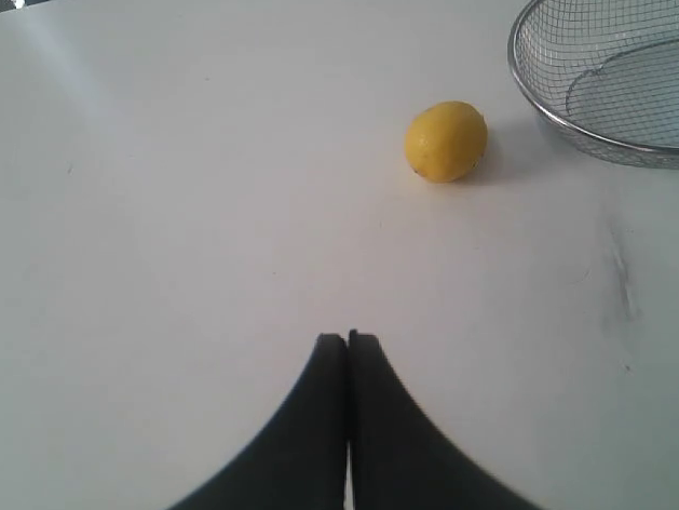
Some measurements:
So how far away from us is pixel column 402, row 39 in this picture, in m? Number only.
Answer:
0.509
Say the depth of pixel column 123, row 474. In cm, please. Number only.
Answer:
33.2
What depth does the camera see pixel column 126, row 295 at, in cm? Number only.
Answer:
40.1
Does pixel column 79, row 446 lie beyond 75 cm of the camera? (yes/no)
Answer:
no
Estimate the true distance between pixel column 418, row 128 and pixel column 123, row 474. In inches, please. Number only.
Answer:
11.7
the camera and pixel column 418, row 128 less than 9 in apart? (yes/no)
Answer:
no
